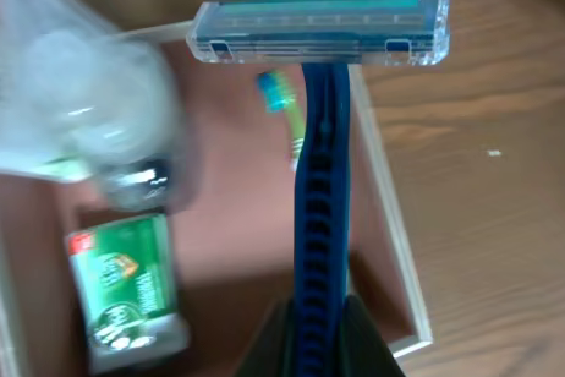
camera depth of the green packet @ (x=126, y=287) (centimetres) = 23.6
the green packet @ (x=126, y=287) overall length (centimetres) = 9.0
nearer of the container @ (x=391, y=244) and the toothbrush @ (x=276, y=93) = container
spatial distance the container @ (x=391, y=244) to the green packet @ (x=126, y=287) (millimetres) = 158
